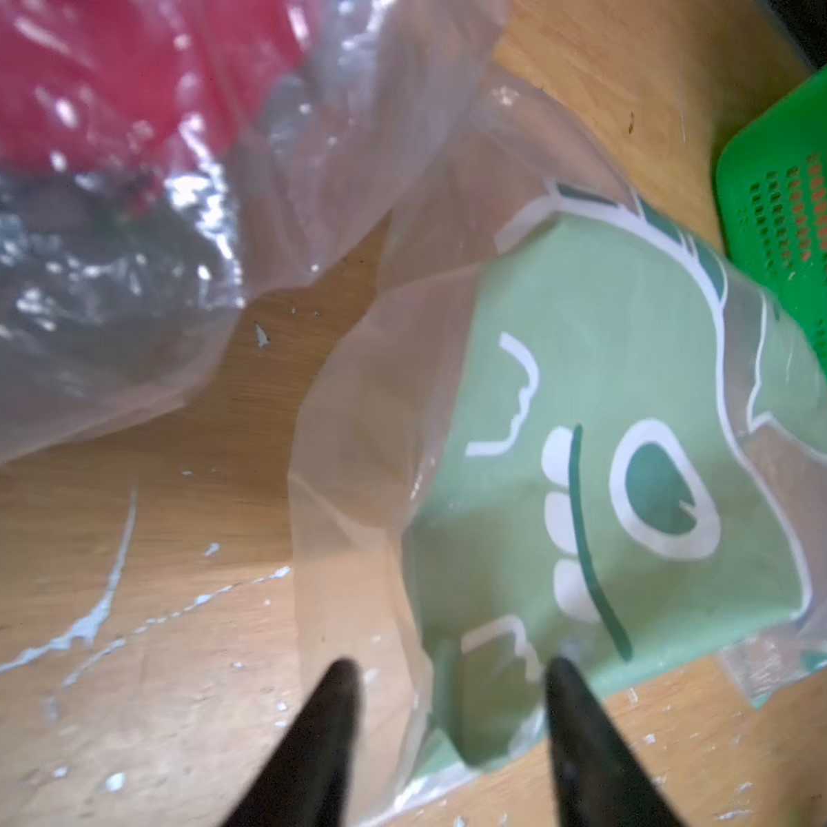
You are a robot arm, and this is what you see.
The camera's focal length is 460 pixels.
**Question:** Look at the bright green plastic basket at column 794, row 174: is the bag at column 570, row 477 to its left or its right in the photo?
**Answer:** left

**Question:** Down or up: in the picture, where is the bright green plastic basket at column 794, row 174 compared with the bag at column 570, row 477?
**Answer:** up

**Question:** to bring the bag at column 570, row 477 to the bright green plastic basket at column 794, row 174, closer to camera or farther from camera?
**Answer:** farther

